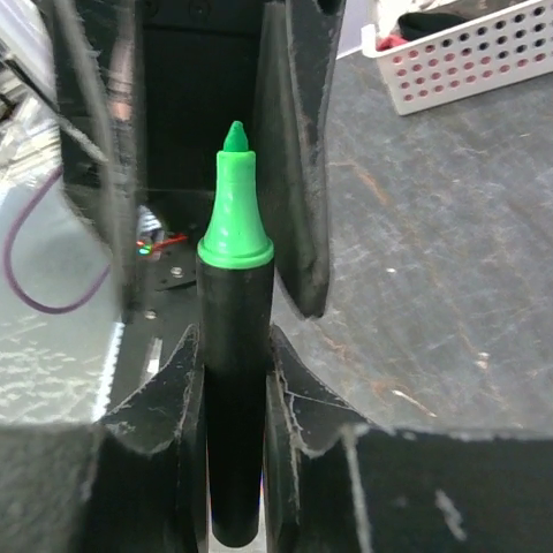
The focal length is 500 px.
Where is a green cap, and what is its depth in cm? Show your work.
Location: (234, 244)
Endpoints: (217, 155), (239, 269)
Apparent span = √((239 - 217)² + (269 - 155)²) = 116 px
True span ≈ 2.4 cm
Distance = focal length × true span / apparent span = 500 × 2.4 / 116 = 10.3 cm
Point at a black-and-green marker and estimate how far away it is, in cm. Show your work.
Location: (234, 275)
Endpoints: (202, 334), (269, 334)
Apparent span = 269 - 202 = 67 px
True span ≈ 1.4 cm
Distance = focal length × true span / apparent span = 500 × 1.4 / 67 = 10.4 cm
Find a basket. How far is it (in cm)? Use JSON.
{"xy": [539, 37], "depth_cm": 43.9}
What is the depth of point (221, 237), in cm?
9.8
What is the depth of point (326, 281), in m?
0.109
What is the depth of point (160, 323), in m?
0.507
